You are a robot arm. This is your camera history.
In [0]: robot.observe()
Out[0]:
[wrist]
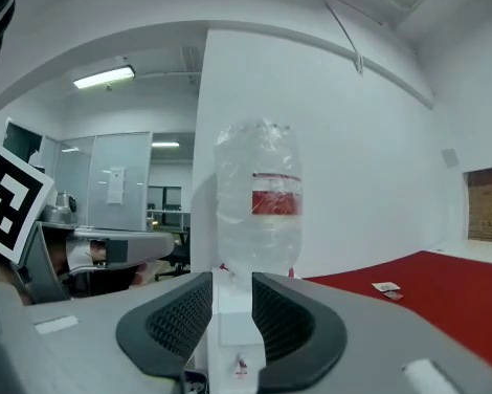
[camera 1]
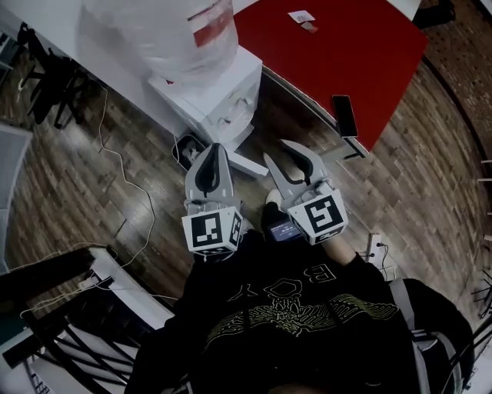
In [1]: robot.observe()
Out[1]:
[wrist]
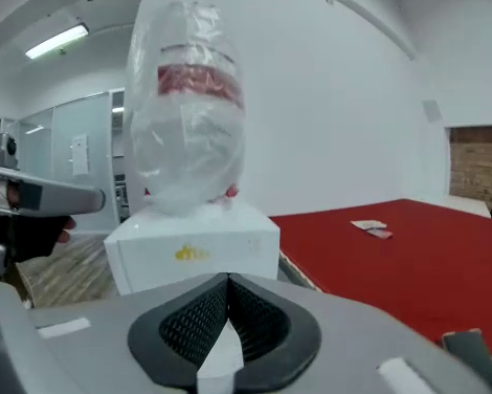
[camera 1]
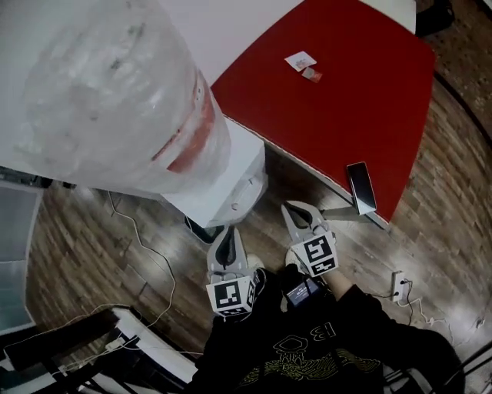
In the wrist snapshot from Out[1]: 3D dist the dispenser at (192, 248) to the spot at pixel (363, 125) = 93cm.
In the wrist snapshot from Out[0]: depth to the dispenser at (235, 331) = 31cm.
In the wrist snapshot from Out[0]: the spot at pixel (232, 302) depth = 34cm.
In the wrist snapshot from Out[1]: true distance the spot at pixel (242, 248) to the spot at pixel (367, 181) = 84cm.
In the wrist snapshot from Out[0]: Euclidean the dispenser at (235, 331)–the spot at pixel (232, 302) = 7cm.
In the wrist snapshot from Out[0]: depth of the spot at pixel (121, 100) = 217cm.
